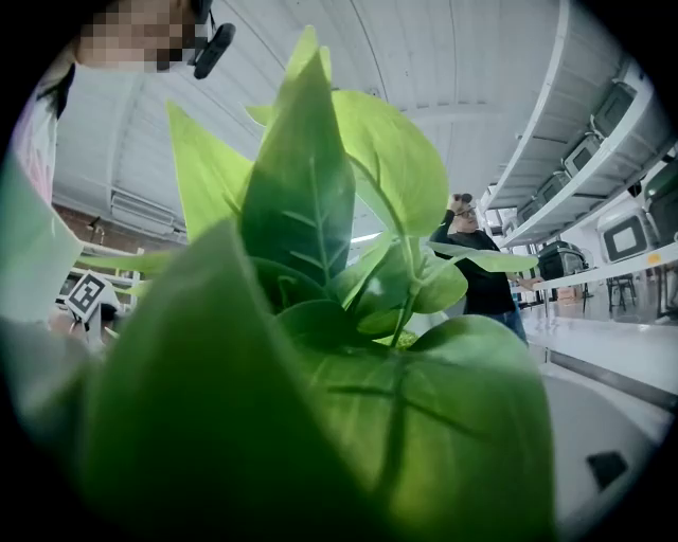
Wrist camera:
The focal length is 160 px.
(1) Camera-to-spot at pixel 431,139 range?
1) 0.40 meters
2) 0.20 meters
3) 0.81 meters
4) 1.63 meters
Solution: 4)
(2) Camera-to-spot at pixel 477,187 range?
1) 1.24 meters
2) 2.42 meters
3) 9.18 meters
4) 4.71 meters
Solution: 2)
(3) Camera-to-spot at pixel 249,137 range?
1) 1.04 meters
2) 3.01 meters
3) 1.48 meters
4) 2.11 meters
Solution: 3)
(4) Camera-to-spot at pixel 447,157 range?
1) 3.92 meters
2) 1.89 meters
3) 16.89 meters
4) 8.13 meters
Solution: 2)
(5) Camera-to-spot at pixel 466,160 range?
1) 1.87 meters
2) 0.92 meters
Solution: 1)
(6) Camera-to-spot at pixel 475,185 range?
1) 3.47 meters
2) 2.39 meters
Solution: 2)
